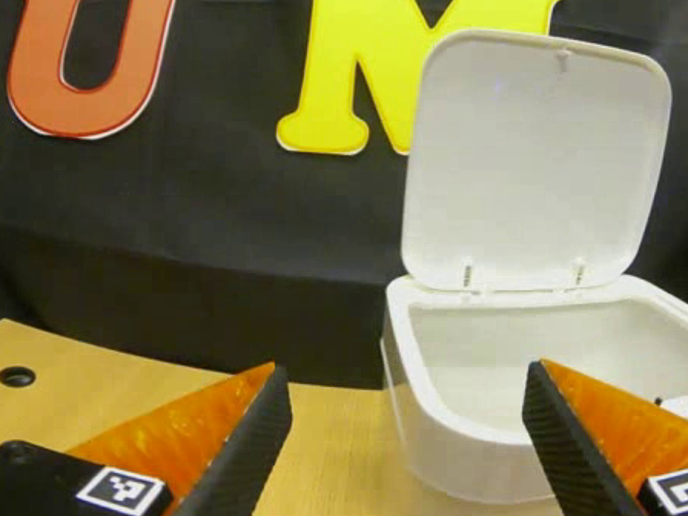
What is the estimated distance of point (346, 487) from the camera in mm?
439

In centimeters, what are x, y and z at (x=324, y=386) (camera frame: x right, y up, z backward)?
(-2.9, -19.4, -63.4)

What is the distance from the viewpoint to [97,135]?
570 mm

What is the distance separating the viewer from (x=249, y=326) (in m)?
0.610

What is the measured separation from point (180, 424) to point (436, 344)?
0.238 m

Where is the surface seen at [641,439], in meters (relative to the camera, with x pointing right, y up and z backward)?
(0.067, -0.053, -0.095)

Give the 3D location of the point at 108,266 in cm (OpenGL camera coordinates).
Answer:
(-31.4, -2.5, -60.4)

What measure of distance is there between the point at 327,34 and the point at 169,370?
0.530 m

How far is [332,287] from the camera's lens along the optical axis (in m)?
0.581

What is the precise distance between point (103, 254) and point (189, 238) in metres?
0.132

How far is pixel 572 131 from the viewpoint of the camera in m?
0.287

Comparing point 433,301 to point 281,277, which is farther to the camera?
point 281,277

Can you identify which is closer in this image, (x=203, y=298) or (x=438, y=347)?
(x=438, y=347)

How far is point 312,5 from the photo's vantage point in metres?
0.525

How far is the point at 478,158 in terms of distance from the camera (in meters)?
0.296

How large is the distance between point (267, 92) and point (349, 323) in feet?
1.081

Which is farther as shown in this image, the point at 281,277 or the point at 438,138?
the point at 281,277

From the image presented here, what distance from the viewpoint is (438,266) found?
32.2cm

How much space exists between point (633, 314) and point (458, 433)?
0.737ft

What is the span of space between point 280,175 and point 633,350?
430 millimetres

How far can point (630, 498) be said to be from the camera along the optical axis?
74mm
